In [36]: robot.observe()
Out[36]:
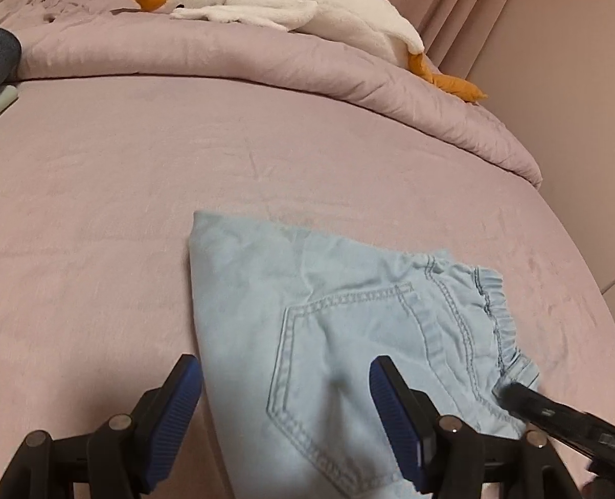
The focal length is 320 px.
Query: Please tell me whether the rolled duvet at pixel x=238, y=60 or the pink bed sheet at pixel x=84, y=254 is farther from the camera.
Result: Comparing how far the rolled duvet at pixel x=238, y=60 and the pink bed sheet at pixel x=84, y=254 are from the camera, the farther is the rolled duvet.
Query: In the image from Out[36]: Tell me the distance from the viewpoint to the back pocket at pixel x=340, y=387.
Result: The depth of the back pocket at pixel x=340, y=387 is 14.4 cm.
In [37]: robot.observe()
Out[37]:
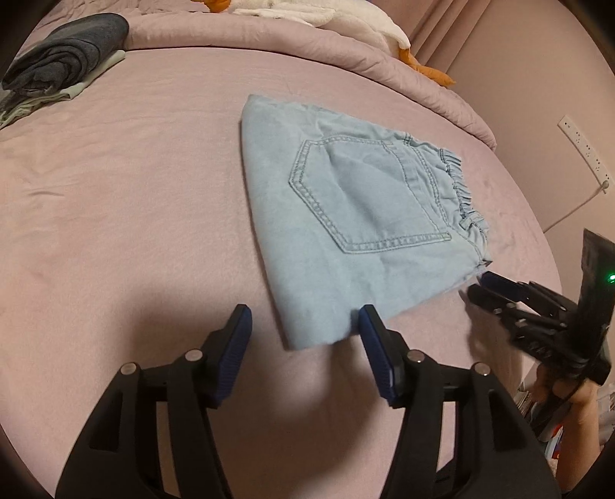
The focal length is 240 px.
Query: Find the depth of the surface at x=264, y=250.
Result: The surface at x=264, y=250 sits 13.2 cm from the camera.
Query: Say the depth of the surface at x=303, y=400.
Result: Looking through the camera, the surface at x=303, y=400 is about 10.5 cm away.
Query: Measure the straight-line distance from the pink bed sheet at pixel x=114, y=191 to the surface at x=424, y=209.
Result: The Euclidean distance from the pink bed sheet at pixel x=114, y=191 to the surface at x=424, y=209 measures 23.3 cm.
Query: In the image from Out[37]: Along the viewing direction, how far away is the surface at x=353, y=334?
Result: The camera sees the surface at x=353, y=334 at a depth of 12.1 cm.
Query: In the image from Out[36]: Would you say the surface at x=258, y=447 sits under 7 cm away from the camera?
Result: no
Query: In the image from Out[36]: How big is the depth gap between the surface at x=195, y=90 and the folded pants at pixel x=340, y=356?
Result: The surface at x=195, y=90 sits deeper in the scene than the folded pants at pixel x=340, y=356, by 20.2 cm.
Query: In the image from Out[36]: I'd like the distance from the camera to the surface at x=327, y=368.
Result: The surface at x=327, y=368 is at a depth of 14.9 cm.
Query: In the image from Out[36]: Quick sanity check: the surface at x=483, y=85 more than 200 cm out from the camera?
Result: no
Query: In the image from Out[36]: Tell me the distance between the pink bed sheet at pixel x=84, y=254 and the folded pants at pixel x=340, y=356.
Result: The pink bed sheet at pixel x=84, y=254 and the folded pants at pixel x=340, y=356 sit about 16.7 cm from each other.
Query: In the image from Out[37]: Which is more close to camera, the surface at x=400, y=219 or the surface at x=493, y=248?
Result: Of the surface at x=493, y=248 and the surface at x=400, y=219, the one nearer the lens is the surface at x=400, y=219.
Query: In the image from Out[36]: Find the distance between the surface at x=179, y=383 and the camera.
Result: The range from the camera to the surface at x=179, y=383 is 8.9 cm.
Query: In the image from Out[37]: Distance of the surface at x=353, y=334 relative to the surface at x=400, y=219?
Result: Measured point to point, the surface at x=400, y=219 and the surface at x=353, y=334 are 8.6 cm apart.
